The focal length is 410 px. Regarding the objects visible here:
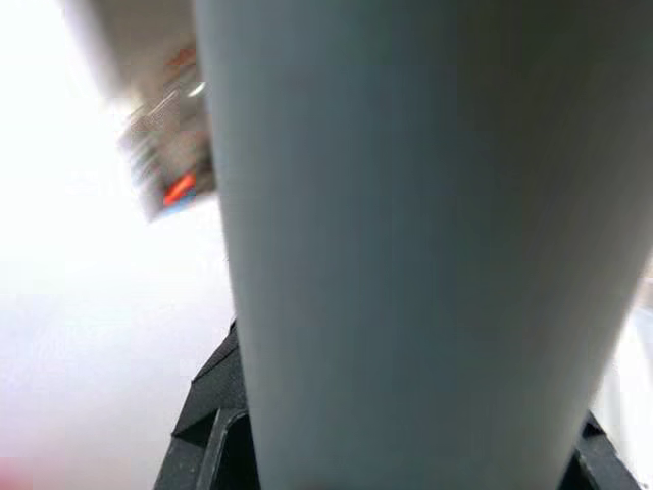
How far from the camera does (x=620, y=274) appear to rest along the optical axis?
50mm

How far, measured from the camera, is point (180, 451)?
0.064 m

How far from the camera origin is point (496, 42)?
43 mm

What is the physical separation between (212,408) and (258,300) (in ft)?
0.083

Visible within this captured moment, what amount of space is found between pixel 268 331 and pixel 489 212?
32mm

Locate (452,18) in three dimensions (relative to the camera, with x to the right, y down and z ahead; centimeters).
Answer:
(1.4, -2.4, 4.4)

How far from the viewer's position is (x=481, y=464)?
57 millimetres

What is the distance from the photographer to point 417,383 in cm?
5.2

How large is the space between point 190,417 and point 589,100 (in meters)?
0.072

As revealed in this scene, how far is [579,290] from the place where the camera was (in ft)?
0.162

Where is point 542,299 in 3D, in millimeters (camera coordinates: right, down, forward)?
(26, 7, 49)

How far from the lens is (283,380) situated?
5.8cm

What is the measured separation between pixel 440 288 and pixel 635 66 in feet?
0.105

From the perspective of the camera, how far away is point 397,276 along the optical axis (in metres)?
0.049

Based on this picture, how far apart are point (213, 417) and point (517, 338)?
48 millimetres

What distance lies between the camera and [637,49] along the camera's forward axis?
4.4 centimetres

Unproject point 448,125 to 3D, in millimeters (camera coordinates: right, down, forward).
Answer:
(14, -13, 45)
